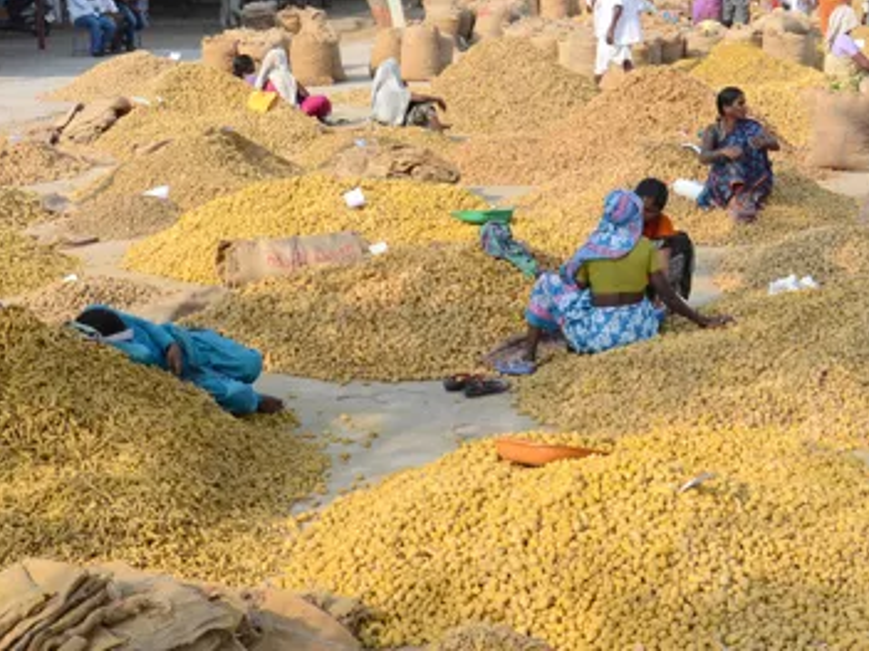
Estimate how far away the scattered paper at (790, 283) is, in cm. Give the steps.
Edge pixels: (766, 289), (818, 282)
Actual size ≈ 26.1 cm
Size in pixels = √((818 − 766)² + (289 − 282)²) = 52 px
Focal length ≈ 1630 px
Depth = focal length × actual size / size in pixels = 1630 × 26.1 / 52 = 818.1 cm
